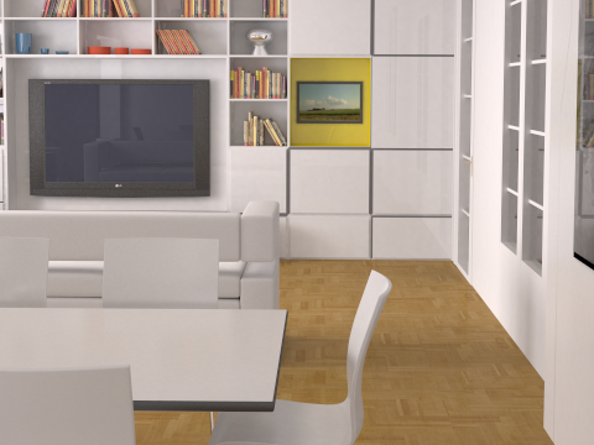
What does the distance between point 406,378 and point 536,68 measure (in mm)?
1929

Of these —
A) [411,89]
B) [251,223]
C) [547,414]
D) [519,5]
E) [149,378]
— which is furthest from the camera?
[411,89]

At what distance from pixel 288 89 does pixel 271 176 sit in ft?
2.59

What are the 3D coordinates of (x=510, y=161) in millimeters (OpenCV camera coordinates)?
(1394, -401, 7143)

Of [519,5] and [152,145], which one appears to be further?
[152,145]

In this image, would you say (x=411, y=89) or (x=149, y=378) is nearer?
(x=149, y=378)

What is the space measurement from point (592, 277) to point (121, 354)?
5.96ft

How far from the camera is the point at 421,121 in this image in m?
9.72

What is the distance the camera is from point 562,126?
4648mm

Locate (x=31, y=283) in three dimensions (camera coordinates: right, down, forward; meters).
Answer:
(-1.09, 0.25, 4.52)

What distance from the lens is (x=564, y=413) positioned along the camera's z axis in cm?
463

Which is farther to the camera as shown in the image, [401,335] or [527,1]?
[401,335]

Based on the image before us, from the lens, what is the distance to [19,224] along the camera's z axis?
19.8 ft

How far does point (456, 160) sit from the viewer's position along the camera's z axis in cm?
954

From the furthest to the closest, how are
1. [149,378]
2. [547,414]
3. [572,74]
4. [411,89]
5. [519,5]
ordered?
[411,89] → [519,5] → [547,414] → [572,74] → [149,378]

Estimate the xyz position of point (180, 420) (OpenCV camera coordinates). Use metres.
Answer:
(-0.54, 0.92, 5.16)

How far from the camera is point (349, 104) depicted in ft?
32.8

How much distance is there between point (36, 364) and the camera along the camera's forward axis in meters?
3.33

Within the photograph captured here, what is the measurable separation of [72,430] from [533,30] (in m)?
4.52

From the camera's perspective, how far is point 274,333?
374 cm

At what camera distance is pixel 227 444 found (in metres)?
3.36

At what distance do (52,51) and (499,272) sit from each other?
4.87 metres

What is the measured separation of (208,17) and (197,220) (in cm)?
407
